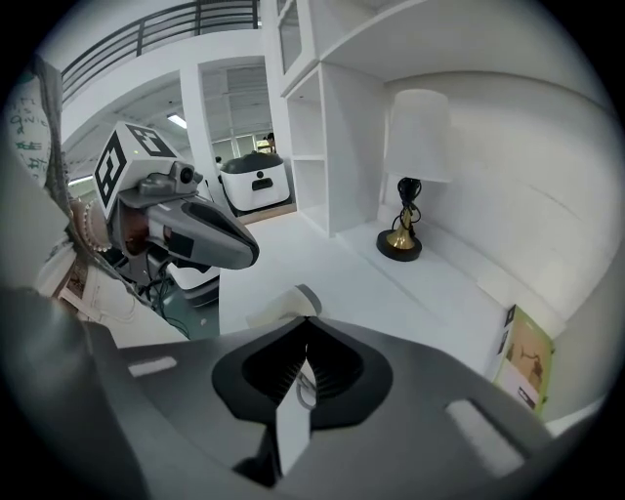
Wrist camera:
Query: Compared with the spot at (x=217, y=192), is the spot at (x=436, y=295) closer to the camera? Return a boolean.
Result: true
Query: Quick one: depth of the spot at (x=356, y=251)?
Result: 16.4 inches
Query: Give the depth of the spot at (x=370, y=180) relative to the camera.
Result: 17.7 inches
Query: need distance the spot at (x=440, y=247) to the spot at (x=287, y=260)
Result: 17.9 inches
Query: What depth would a depth sensor at the camera report for the spot at (x=299, y=312)?
Result: 8.4 inches
Query: How far away does the spot at (x=440, y=247) sit from the point where this was shot?
Result: 13.7 inches
